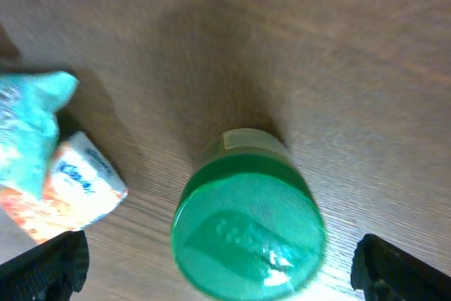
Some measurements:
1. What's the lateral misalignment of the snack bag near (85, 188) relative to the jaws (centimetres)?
left by 8.7 cm
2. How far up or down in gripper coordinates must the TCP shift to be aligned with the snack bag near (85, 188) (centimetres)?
down by 2.7 cm
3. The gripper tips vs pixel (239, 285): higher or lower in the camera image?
higher
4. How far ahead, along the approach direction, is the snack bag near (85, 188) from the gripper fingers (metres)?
0.080 m
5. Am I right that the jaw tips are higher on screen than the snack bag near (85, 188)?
no
